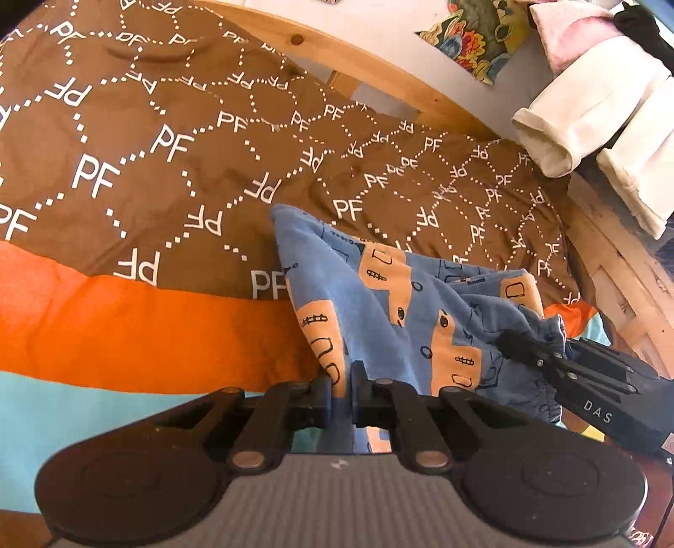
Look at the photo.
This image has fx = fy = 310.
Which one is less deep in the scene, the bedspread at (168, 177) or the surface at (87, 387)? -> The surface at (87, 387) is closest.
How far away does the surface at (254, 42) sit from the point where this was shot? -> Depth: 0.31 m.
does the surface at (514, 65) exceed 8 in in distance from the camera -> Yes.
